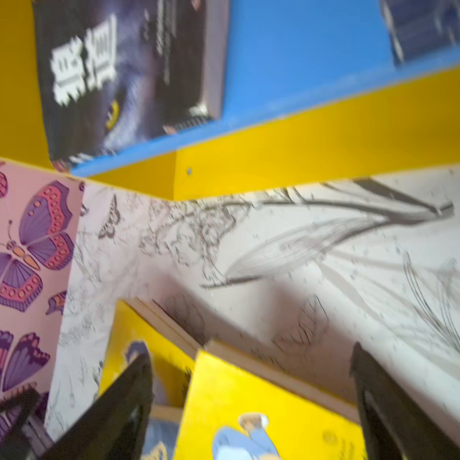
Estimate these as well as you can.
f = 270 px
**Question:** Considering only the dark book at column 132, row 41 and the yellow cartoon-boy book at column 135, row 338, is the yellow cartoon-boy book at column 135, row 338 in the foreground or the background?
**Answer:** The background

**Question:** Suppose a person claims the dark book at column 132, row 41 is closer to the lens than the yellow cartoon-boy book at column 135, row 338. Is that person right or wrong?
**Answer:** Right

**Question:** Would the yellow cartoon-boy book at column 135, row 338 get closer to the centre if the camera's view shifted left?
**Answer:** Yes

**Question:** If the dark book at column 132, row 41 were moved across to the opposite side of the gripper, which way would it go in the image, left or right?
**Answer:** Right

